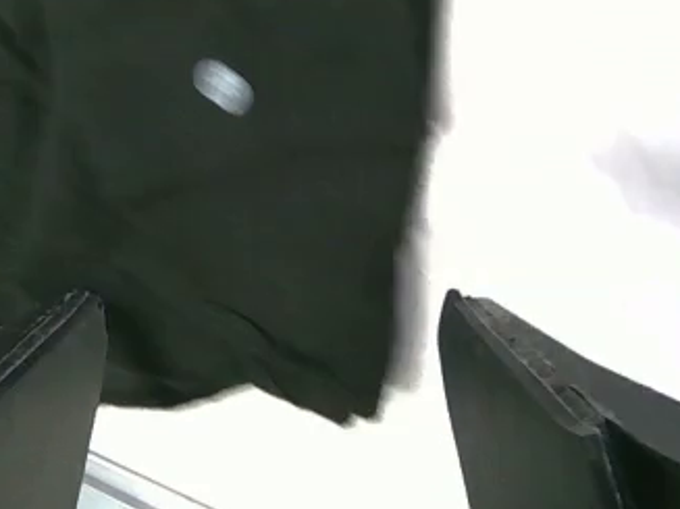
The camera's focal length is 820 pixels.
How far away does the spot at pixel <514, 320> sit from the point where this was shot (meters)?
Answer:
The camera is 0.126 m from the spot at pixel <514, 320>.
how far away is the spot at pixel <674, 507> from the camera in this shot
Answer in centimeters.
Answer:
Somewhere near 6.7 cm.
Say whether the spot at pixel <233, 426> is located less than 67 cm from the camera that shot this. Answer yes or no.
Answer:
Yes.
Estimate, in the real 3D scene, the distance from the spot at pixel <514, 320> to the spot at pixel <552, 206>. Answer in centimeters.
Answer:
~9.2 cm
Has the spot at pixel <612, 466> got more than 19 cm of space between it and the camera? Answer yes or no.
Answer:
No.
